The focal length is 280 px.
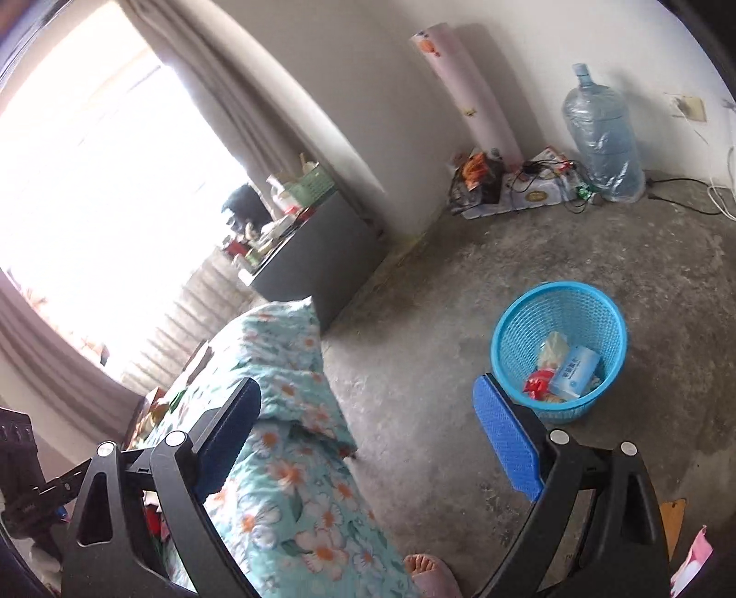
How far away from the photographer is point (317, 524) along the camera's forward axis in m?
0.24

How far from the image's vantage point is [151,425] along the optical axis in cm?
49.3

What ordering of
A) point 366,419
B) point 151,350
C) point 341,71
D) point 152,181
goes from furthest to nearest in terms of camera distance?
point 151,350 → point 152,181 → point 341,71 → point 366,419

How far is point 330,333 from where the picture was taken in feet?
4.15

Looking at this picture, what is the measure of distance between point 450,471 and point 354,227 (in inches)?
41.62

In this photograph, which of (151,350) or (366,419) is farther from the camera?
(151,350)

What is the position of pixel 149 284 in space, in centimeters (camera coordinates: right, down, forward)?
(-186.1, -16.3, 191.8)

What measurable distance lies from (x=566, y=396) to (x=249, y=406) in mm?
555

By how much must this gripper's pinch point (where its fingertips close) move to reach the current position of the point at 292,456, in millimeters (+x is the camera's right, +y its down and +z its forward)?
(-92, 155, 182)

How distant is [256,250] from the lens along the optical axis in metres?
1.18

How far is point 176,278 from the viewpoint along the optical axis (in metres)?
2.04

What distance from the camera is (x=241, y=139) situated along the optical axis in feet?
3.72

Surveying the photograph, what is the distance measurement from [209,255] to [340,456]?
89.33 inches

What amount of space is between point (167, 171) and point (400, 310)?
2264 mm

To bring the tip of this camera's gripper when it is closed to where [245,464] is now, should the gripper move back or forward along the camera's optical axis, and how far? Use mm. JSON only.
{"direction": "forward", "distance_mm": 119}

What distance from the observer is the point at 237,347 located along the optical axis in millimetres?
459

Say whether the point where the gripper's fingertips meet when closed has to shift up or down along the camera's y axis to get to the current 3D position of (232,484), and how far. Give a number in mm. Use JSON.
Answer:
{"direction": "down", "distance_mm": 149}

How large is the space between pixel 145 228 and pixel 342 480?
8.235ft

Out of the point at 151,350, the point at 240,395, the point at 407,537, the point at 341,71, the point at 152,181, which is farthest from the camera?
the point at 151,350

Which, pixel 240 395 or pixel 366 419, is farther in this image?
pixel 366 419

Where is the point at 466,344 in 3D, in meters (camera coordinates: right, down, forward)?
(0.292, 0.118, 0.776)

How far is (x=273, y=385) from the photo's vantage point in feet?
1.30

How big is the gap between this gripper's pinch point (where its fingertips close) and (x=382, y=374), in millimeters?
800

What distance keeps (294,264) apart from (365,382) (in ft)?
1.86

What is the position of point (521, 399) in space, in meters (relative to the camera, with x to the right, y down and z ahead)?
(0.245, 0.149, 0.376)

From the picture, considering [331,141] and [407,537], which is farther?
[331,141]

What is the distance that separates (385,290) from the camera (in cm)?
121.0
